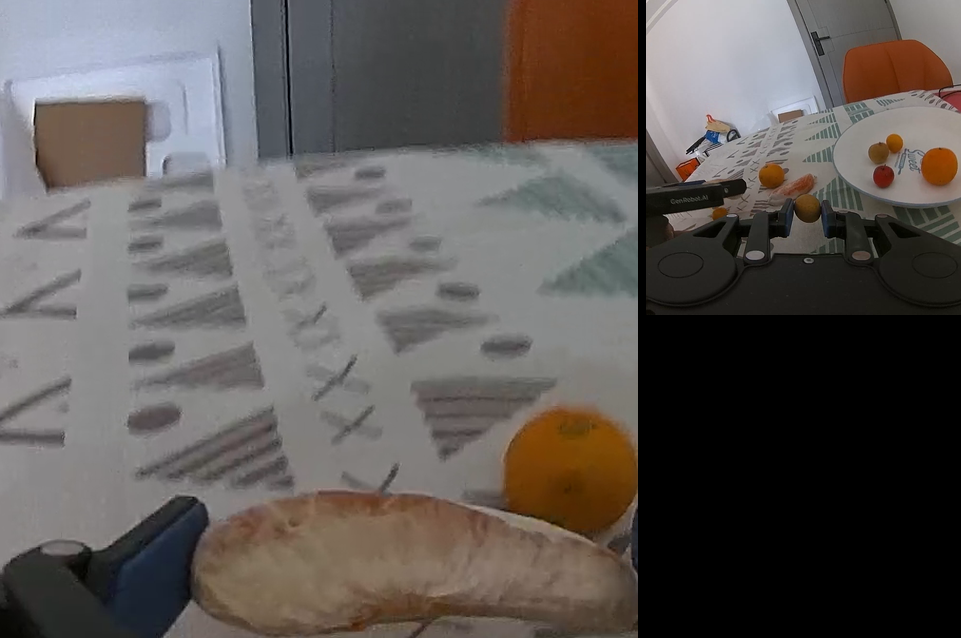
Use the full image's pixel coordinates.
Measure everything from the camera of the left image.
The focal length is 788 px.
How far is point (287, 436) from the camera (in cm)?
24.6
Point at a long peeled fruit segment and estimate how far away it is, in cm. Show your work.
Pixel: (418, 574)
Opposite edges: (417, 495), (419, 621)
Apparent size = √((419 - 417)² + (621 - 495)²) = 126 px
Physical size ≈ 2.1 cm
Distance from the camera = focal length × physical size / apparent size = 788 × 2.1 / 126 = 13.1 cm
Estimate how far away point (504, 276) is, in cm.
33.6
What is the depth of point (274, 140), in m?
1.620
